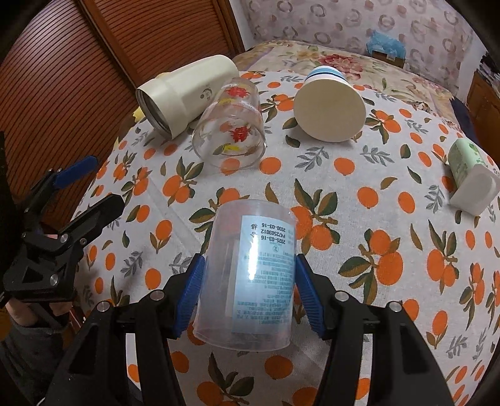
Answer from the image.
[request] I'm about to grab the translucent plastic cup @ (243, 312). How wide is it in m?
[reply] Around 0.049 m
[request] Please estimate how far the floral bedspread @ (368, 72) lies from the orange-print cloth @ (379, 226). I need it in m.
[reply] Around 1.048 m
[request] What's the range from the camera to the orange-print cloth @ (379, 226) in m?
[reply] Around 0.132 m
